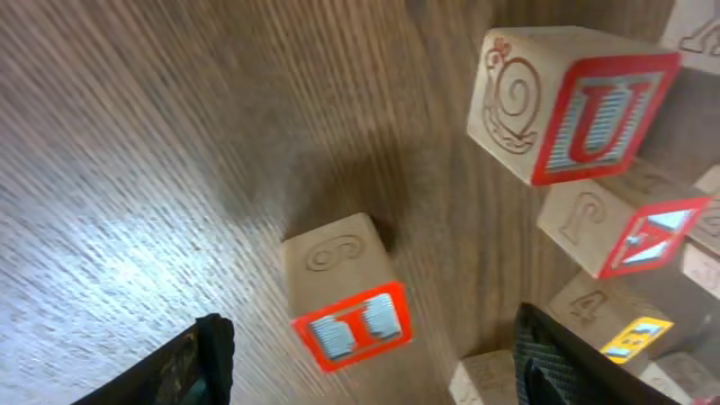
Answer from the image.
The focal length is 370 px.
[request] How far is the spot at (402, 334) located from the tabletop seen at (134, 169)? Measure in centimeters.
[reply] 9
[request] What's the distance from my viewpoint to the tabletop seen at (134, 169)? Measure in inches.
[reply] 4
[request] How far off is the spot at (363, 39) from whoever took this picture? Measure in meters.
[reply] 0.09
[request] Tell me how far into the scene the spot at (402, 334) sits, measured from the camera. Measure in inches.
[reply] 4
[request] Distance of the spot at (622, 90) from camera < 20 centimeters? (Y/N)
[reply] Y
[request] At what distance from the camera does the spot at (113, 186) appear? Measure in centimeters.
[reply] 9
